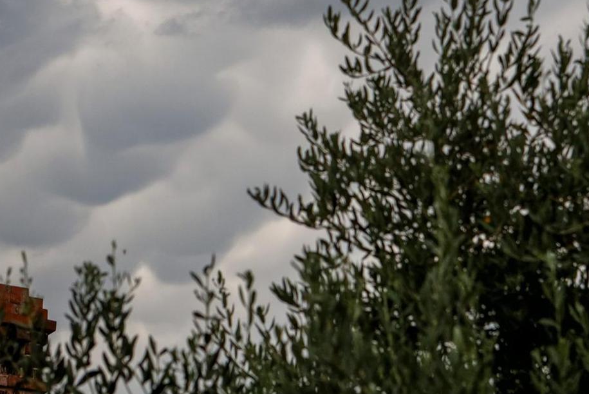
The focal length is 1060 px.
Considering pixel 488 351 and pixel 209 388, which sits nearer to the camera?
pixel 488 351

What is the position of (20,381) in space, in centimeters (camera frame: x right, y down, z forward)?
(-224, 151, 898)

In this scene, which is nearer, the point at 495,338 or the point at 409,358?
the point at 409,358

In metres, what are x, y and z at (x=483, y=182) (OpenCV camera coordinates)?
(1.58, -0.12, 8.82)

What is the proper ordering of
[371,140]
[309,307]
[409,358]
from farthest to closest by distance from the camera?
[371,140]
[309,307]
[409,358]

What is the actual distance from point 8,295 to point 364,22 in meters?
6.63

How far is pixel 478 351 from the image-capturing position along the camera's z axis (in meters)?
8.21

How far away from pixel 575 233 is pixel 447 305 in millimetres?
1939

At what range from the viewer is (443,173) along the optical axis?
8.41m

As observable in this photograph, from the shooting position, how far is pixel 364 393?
6.92 metres

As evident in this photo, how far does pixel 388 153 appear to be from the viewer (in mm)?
9340

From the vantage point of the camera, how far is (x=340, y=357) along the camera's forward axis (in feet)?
22.9

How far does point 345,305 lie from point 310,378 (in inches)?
29.4

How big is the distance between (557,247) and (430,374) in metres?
2.18

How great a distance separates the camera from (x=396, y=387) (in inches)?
270

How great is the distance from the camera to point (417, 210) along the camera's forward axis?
9126 mm

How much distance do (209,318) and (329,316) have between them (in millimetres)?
2532

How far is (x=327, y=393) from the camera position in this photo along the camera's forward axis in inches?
286

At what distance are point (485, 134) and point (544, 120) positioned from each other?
541mm

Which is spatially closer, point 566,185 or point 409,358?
point 409,358

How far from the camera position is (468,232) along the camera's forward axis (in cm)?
889

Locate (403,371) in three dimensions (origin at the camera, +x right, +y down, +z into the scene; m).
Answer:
(0.71, 1.13, 6.92)

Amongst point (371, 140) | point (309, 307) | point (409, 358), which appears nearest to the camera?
point (409, 358)
